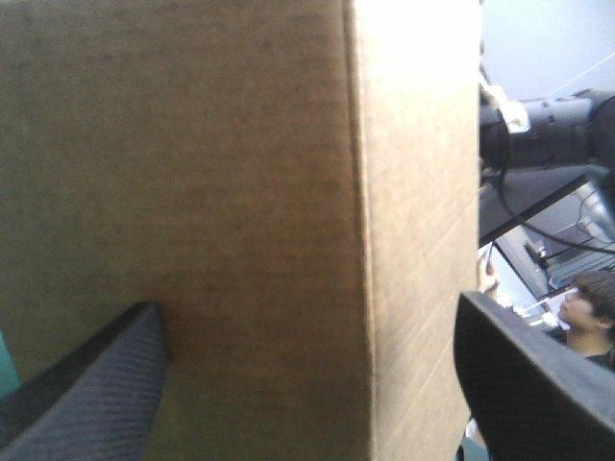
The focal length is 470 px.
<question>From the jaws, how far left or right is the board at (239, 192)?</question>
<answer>left: 1.5 centimeters</answer>
